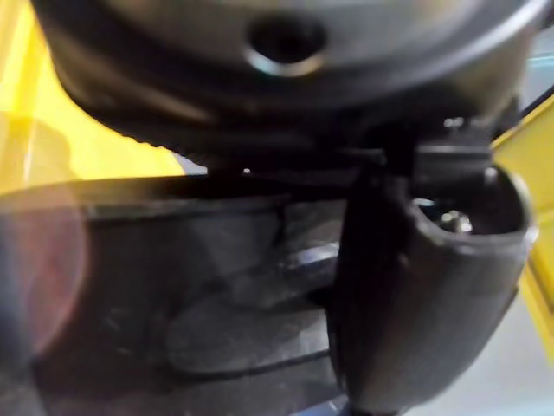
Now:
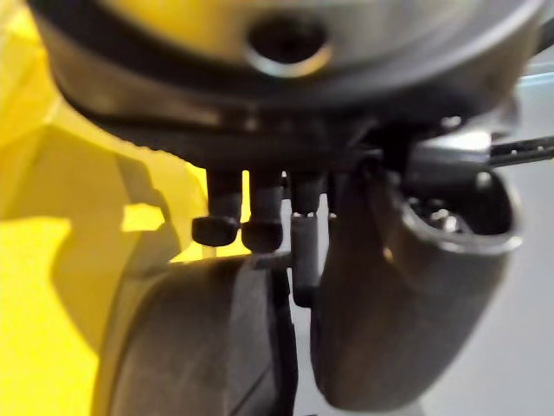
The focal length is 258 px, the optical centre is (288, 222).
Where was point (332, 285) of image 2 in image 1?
on the gripper
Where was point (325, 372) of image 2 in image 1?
on the gripper
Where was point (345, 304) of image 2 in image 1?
on the gripper
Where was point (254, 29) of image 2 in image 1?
on the gripper
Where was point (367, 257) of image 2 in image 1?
on the gripper
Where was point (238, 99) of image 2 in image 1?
on the gripper
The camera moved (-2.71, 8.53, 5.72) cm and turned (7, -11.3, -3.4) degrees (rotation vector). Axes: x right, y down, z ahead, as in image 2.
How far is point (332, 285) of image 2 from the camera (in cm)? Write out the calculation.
Match in image 1: it moves with the camera, so can't triangulate
Depth by eye ≈ 7.2 cm
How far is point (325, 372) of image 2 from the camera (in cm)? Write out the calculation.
Match in image 1: it moves with the camera, so can't triangulate
Depth by eye ≈ 8.1 cm
